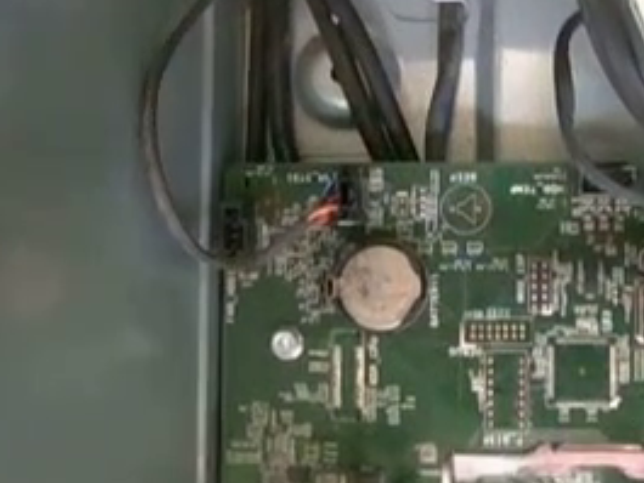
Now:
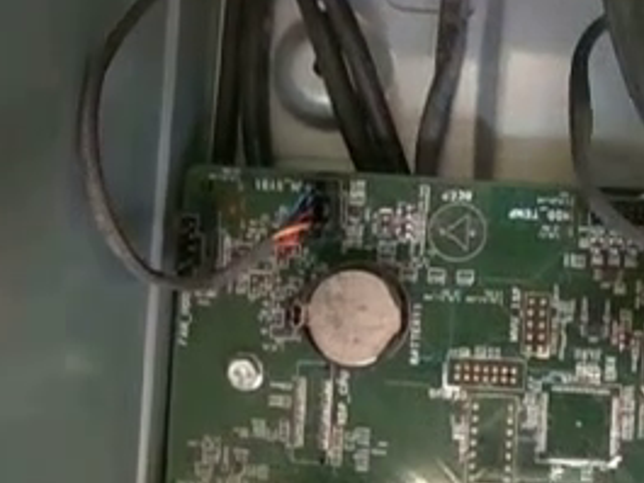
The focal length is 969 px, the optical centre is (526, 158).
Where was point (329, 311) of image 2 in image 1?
[358, 283]
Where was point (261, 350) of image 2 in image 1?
[300, 323]
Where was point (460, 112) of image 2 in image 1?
[462, 105]
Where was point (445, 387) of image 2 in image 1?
[463, 345]
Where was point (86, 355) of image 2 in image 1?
[153, 326]
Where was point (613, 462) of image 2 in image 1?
[614, 402]
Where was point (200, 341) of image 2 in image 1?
[245, 318]
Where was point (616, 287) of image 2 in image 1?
[607, 249]
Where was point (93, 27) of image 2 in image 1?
[147, 45]
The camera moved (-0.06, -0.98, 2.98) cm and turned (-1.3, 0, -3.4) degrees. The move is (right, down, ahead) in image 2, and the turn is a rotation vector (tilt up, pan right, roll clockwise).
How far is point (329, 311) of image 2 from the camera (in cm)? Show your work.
In image 1: (358, 283)
Lens distortion: small
Without the rotation = (358, 283) rotated by (1.3, 0, 3.4) degrees = (352, 251)
Parallax in y = 251 - 311 = -60 px
Pixels from centre = 251 - 158 = 93 px
Depth = (focal length * move down - pixels from centre * move ahead) / parallax = (969 * (-0.98) - 93 * 2.98) / (-60) = (-949.62 - 277.14) / (-60) = -1226.76 / (-60) = 20.4 cm
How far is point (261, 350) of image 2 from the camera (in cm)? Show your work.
In image 1: (300, 323)
Lens distortion: small
Without the rotation = (300, 323) rotated by (1.3, 0, 3.4) degrees = (292, 287)
Parallax in y = 287 - 350 = -63 px
Pixels from centre = 287 - 158 = 129 px
Depth = (focal length * move down - pixels from centre * move ahead) / parallax = (969 * (-0.98) - 129 * 2.98) / (-63) = (-949.62 - 384.42) / (-63) = -1334.04 / (-63) = 21.2 cm
